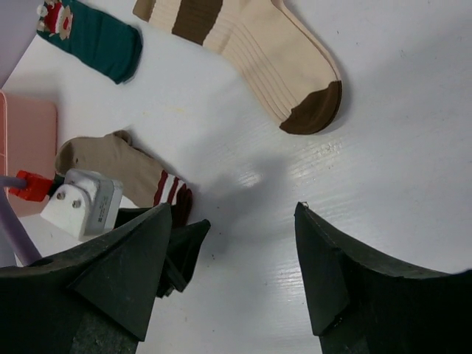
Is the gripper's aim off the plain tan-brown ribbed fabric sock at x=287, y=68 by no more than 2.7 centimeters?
No
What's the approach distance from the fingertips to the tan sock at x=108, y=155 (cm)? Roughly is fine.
23 centimeters
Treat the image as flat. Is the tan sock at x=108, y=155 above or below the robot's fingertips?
Above
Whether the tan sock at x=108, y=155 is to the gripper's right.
No
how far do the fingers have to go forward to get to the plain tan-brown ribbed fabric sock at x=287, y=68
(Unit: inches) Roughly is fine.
7 inches
